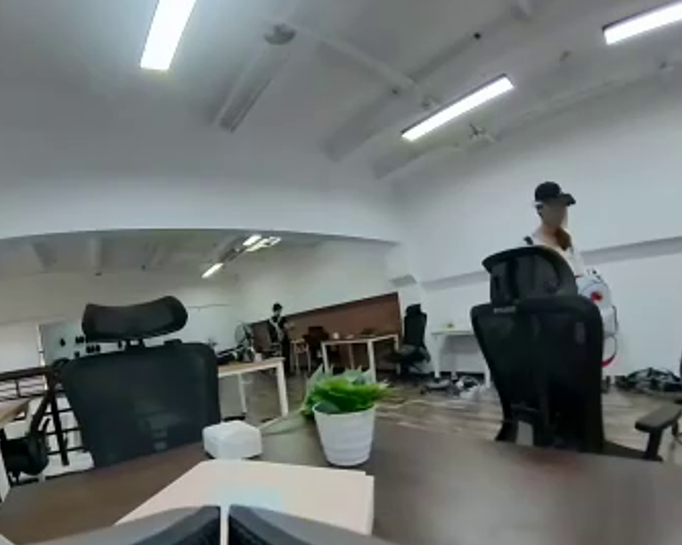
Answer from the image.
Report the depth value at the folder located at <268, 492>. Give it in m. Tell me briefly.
0.29 m, roughly.
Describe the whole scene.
This is a large, white-walled office space with long ceiling lights, seen from a dark desk that holds a potted green plant, a small white object and a pale flat item. Black mesh office chairs stand around the desk, and a person in a black cap is behind the one on the right. Further back there are more desks, another chair and a second person.
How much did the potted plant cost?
The photo doesn't show what the plant cost, so I can't tell.
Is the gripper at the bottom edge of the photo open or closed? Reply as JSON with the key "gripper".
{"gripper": "closed"}
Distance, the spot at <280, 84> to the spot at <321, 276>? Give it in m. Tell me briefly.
Best guess: 3.49 m.
